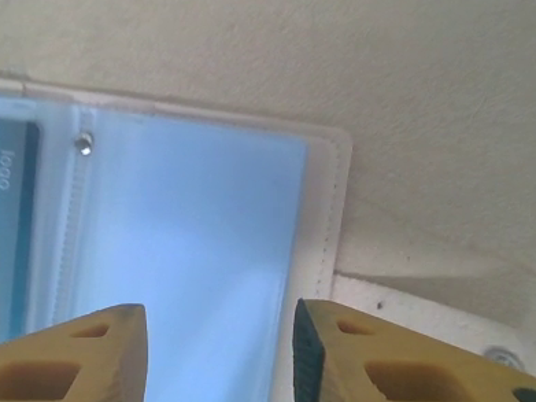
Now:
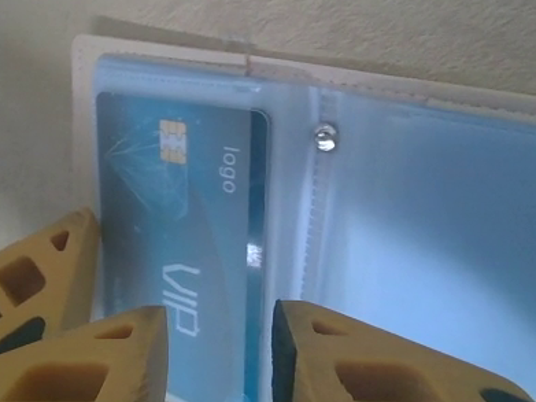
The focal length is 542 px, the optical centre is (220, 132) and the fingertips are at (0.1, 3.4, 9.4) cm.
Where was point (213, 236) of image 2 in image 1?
out of view
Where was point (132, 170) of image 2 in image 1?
out of view
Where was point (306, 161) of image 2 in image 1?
[68, 162]
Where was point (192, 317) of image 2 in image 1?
out of view
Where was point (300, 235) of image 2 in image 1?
[61, 222]
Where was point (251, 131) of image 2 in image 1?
[26, 138]
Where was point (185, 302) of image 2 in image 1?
out of view
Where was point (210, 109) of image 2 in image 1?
out of view
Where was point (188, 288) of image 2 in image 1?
out of view
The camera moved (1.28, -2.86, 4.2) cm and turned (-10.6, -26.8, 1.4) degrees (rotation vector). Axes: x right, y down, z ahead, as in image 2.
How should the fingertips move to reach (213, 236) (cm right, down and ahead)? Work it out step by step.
Match in image 1: out of view, so can't triangulate
Estimated depth ≈ 13.6 cm
Right of the camera = (x - centre x) × depth / focal length = (213 - 220) × 13.6 / 542 = -0.2 cm
Down from the camera = (y - centre y) × depth / focal length = (236 - 132) × 13.6 / 542 = 2.6 cm
Offset = (right, down, depth) - fingertips = (-0.2, 2.6, 13.6) - (0.1, 3.4, 9.4) = (-0.3, -0.8, 4.2) cm
Would closing now pinch that exact spot? no
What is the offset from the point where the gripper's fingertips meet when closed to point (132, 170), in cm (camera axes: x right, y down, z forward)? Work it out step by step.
Match in image 1: out of view, so can't triangulate
Estimated depth ≈ 14.9 cm
Right of the camera = (x - centre x) × depth / focal length = (132 - 220) × 14.9 / 542 = -2.4 cm
Down from the camera = (y - centre y) × depth / focal length = (170 - 132) × 14.9 / 542 = 1.0 cm
Offset = (right, down, depth) - fingertips = (-2.4, 1.0, 14.9) - (0.1, 3.4, 9.4) = (-2.5, -2.4, 5.5) cm
Would closing now pinch that exact spot? no
